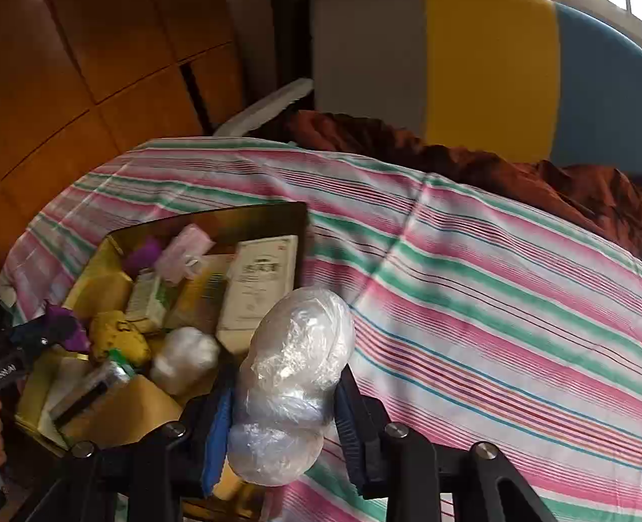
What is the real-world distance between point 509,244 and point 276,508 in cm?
33.2

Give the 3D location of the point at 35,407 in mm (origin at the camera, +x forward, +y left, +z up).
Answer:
(185, 288, -145)

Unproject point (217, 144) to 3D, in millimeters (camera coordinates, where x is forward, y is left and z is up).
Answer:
(570, 203, 241)

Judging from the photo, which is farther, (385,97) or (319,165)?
(385,97)

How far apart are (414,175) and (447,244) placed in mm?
130

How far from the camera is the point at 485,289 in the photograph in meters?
0.265

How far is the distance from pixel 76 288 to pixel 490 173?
1.793ft

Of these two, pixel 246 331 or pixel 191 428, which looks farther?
pixel 246 331

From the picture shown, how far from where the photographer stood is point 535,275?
26.9 cm

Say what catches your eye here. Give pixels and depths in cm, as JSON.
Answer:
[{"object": "striped bedsheet", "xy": [517, 320], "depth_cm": 23.9}, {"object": "brown blanket", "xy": [492, 159], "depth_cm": 36.4}]

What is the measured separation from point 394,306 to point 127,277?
29.4 cm

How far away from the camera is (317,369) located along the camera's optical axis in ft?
0.312

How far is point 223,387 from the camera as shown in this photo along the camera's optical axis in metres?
0.091

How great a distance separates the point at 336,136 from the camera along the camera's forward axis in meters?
0.534

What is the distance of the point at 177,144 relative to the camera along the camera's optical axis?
2.054ft

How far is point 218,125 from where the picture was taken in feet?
3.822

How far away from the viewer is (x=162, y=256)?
0.300m

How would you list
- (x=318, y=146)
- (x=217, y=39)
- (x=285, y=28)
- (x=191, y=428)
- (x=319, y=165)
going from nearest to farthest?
(x=191, y=428)
(x=319, y=165)
(x=318, y=146)
(x=285, y=28)
(x=217, y=39)
